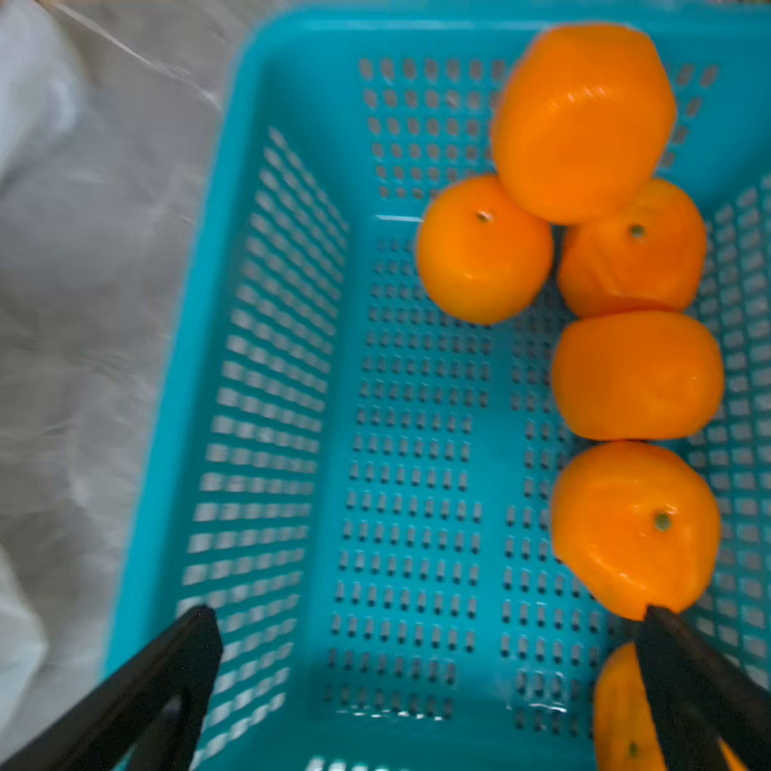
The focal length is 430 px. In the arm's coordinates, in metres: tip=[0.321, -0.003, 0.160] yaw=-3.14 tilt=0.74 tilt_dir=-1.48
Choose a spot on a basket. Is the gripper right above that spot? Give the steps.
Basket: at (279, 400)
Going straight down, the gripper lands at: (448, 563)
Offset right in the picture ≈ -0.080 m
Offset up in the picture ≈ 0.072 m
Picture right, in the arm's axes = (cos(yaw), sin(yaw)) = (cos(-3.14), sin(-3.14)) = (-1.000, -0.002)
Picture up, in the arm's axes = (-sin(yaw), cos(yaw)) = (0.002, -1.000)
Move = offset right * picture right + offset up * picture up = -0.080 * (-1.000, -0.002) + 0.072 * (0.002, -1.000) = (0.080, -0.072) m
Goal = tip + move = (0.321, -0.003) + (0.080, -0.072) = (0.401, -0.075) m
Length of the move = sqrt(0.080^2 + (-0.072)^2) = 0.108 m
Lined up (within 0.02 m)? 0.108 >= 0.02, so no
